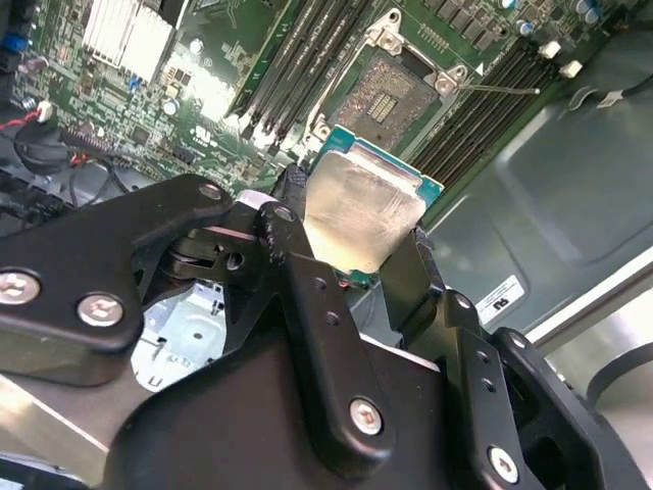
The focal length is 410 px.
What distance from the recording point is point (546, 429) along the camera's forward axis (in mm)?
93

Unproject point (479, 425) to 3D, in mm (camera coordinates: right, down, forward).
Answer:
(28, 33, 72)

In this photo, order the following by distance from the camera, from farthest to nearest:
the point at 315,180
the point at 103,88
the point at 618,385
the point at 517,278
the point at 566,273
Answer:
the point at 618,385
the point at 103,88
the point at 517,278
the point at 566,273
the point at 315,180

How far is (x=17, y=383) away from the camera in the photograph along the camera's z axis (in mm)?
55

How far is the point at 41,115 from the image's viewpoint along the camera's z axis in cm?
27.6

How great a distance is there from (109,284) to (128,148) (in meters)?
0.266

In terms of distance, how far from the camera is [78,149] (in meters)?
0.291

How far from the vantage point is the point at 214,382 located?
0.206ft

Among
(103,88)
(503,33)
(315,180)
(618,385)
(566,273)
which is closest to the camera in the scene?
(315,180)

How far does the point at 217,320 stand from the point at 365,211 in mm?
176

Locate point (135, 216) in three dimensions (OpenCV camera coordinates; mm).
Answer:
(-39, -5, 83)

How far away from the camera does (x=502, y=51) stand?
0.253m

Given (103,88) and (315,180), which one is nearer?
(315,180)

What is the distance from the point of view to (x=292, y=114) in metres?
0.276

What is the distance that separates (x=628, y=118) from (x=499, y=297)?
0.118 m

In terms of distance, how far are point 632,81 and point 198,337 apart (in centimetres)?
31.3

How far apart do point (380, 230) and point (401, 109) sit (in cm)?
15.5

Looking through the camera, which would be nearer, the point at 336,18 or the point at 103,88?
the point at 336,18

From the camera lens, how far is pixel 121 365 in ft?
0.201

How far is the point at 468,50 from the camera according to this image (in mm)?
254

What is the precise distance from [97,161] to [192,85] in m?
0.099

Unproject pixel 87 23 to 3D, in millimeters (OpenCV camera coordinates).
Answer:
(-146, -135, 247)
